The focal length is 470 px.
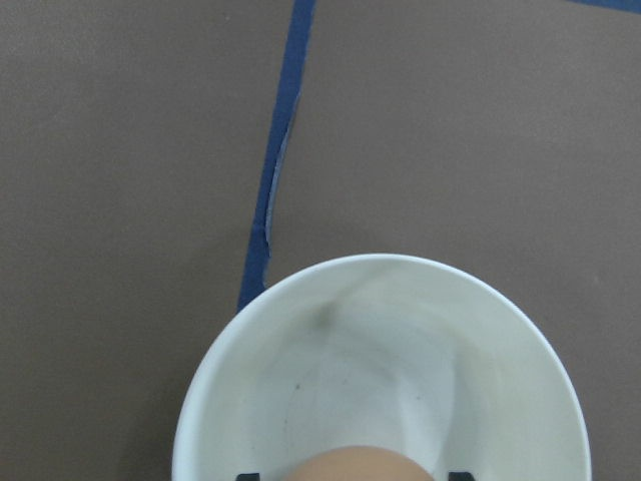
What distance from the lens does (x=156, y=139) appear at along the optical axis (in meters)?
0.192

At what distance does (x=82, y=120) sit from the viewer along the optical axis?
0.192 metres

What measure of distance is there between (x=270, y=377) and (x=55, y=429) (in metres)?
0.081

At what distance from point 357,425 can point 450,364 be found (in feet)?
0.138

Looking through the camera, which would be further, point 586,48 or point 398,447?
point 586,48

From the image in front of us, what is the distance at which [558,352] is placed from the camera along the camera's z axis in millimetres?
188

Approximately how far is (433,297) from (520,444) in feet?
0.197

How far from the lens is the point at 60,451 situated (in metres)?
0.169

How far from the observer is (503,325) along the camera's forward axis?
0.167m

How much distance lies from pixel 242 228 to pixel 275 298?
4.0 centimetres

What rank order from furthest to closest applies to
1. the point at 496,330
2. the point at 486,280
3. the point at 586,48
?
the point at 586,48 → the point at 486,280 → the point at 496,330

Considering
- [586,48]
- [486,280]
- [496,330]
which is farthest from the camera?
[586,48]

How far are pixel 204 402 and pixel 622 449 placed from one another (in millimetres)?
162

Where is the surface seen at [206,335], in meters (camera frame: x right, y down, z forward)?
(-0.044, 0.035, 0.180)

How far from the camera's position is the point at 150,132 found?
192mm

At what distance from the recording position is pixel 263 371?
0.170m

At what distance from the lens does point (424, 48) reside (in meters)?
0.207

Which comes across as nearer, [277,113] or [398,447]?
[398,447]

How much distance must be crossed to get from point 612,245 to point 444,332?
8.7 cm

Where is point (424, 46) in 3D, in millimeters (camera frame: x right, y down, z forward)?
(46, -88, 207)

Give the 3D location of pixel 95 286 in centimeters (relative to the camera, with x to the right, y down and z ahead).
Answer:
(-8.7, 1.7, 18.0)

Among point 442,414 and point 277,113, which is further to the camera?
point 277,113

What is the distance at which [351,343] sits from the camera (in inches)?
6.98
